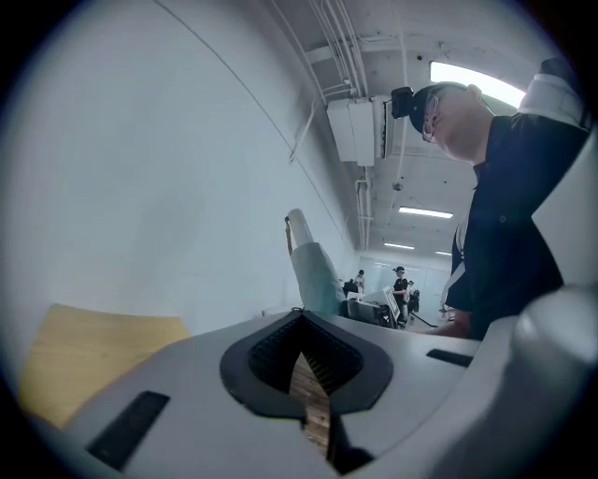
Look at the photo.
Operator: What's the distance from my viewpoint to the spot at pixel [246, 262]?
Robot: 935 mm
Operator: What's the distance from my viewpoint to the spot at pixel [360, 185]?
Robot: 2416 mm
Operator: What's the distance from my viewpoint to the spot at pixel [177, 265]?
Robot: 546 mm
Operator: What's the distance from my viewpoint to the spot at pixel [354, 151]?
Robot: 1737 mm
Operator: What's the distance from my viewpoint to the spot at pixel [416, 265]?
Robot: 5174 mm
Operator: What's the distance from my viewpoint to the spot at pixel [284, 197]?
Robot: 1216 mm
